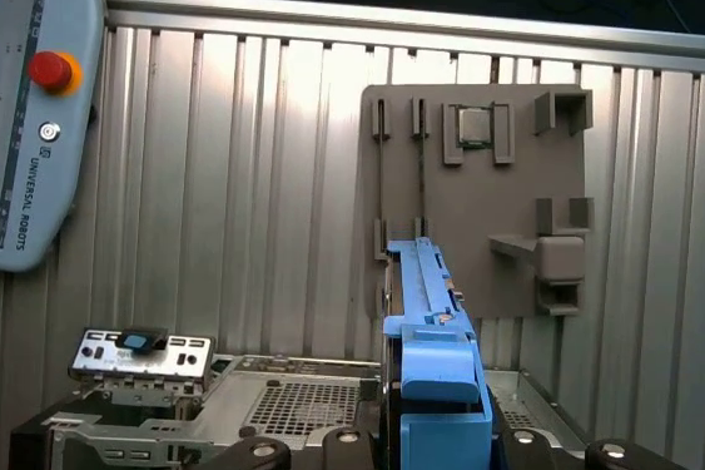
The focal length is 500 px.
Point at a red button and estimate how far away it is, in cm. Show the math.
Location: (50, 70)
Opposite edges: (42, 85), (60, 55)
Apparent size = √((60 − 42)² + (85 − 55)²) = 35 px
Actual size ≈ 2.8 cm
Distance from the camera = focal length × actual size / apparent size = 500 × 2.8 / 35 = 40.0 cm
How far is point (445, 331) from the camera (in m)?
0.122
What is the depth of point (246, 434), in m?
0.304
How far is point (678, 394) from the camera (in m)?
0.476
